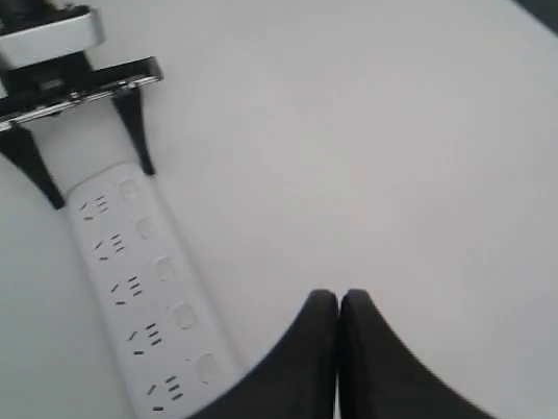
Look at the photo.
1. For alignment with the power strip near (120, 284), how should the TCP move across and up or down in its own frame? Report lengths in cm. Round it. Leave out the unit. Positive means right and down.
[-16, 12]
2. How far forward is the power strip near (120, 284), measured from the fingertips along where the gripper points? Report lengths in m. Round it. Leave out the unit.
0.25
